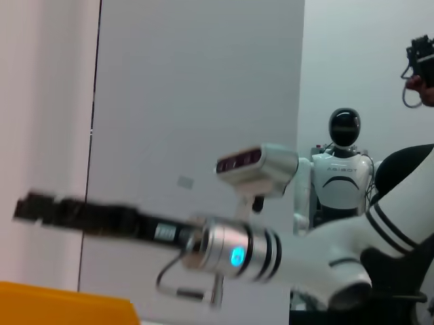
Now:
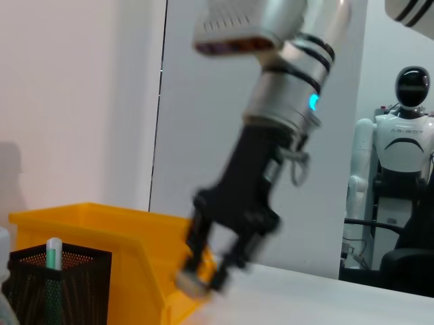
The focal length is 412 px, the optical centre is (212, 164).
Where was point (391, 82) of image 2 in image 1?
[325, 122]
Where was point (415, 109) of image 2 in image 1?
[348, 148]
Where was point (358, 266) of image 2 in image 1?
[304, 305]
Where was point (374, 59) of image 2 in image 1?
[308, 100]
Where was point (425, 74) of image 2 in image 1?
[356, 115]
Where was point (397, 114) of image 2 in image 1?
[332, 153]
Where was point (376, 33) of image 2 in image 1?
[308, 76]
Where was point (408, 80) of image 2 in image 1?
[340, 121]
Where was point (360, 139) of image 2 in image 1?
[299, 177]
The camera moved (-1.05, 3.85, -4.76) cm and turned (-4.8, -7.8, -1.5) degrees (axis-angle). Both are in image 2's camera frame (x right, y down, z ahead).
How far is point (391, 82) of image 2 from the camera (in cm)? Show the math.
Match in image 1: (325, 122)
Lens distortion: small
Corrected for the turn = (325, 122) rotated by (4.8, 7.8, 1.5) degrees = (392, 88)
Shift in y = 88 − 82 = 6 px, too small to triangulate
Depth by eye ≈ 267.5 cm
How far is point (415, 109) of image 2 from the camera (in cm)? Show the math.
Match in image 1: (348, 148)
Lens distortion: small
Corrected for the turn = (348, 148) rotated by (4.8, 7.8, 1.5) degrees = (416, 116)
Shift in y = 116 − 109 = 7 px, too small to triangulate
Depth by eye ≈ 208.0 cm
